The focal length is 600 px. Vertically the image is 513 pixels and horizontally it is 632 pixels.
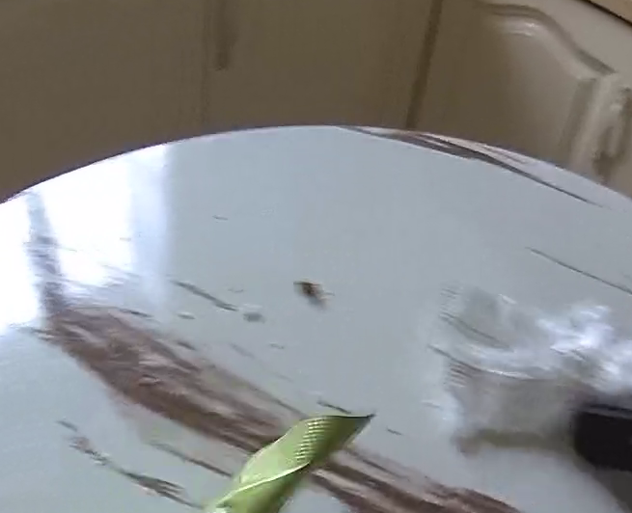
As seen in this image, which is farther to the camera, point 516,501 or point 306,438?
point 516,501

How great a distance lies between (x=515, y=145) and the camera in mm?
984

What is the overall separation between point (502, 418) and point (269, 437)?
0.08 metres

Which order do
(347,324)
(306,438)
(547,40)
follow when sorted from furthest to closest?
(547,40) → (347,324) → (306,438)

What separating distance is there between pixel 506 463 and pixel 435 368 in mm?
41

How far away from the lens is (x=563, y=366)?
20.1cm

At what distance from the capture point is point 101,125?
764mm

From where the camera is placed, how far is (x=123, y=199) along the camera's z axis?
25.7cm

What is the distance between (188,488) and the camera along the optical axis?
0.15m

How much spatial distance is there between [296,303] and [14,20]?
1.955 feet

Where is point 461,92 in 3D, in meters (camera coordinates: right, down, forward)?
(0.256, -0.297, 1.046)

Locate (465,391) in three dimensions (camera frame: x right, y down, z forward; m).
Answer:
(0.049, 0.042, 0.196)

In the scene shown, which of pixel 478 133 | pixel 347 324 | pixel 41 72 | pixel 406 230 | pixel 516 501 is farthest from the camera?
pixel 478 133

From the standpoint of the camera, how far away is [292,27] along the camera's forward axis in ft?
2.78

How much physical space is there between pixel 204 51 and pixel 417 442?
71.8 cm

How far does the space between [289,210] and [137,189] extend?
6.6 cm

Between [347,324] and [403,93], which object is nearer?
[347,324]

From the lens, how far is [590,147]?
0.86 meters

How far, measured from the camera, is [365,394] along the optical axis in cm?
18.9

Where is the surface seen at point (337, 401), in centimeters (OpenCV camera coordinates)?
(0.7, 4.4, 18.5)

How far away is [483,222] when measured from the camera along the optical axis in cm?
28.4

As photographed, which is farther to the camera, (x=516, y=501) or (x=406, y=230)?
(x=406, y=230)

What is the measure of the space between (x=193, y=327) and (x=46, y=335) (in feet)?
0.16
